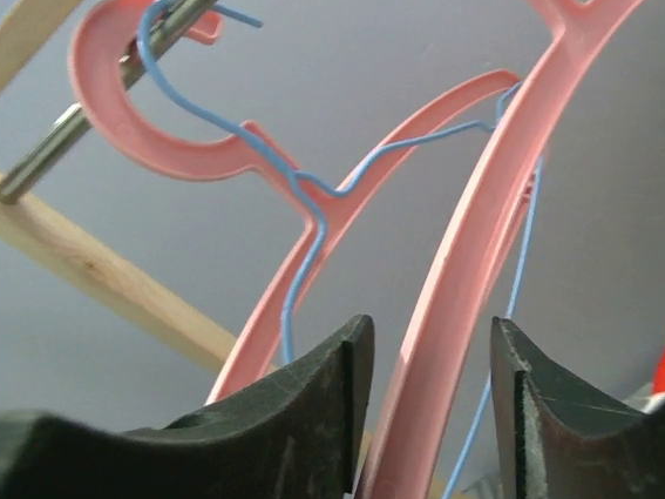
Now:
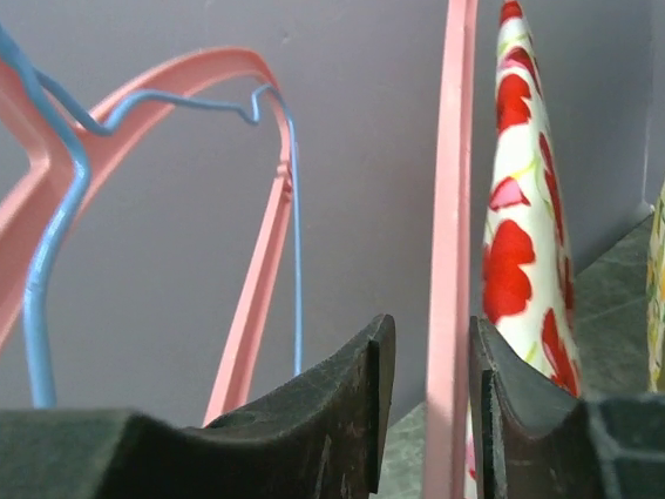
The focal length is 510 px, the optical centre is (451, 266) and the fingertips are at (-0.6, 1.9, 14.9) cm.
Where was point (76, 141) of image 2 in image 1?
[318, 210]
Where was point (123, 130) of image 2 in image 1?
[362, 186]
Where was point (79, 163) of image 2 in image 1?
[321, 225]
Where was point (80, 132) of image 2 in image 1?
[326, 200]
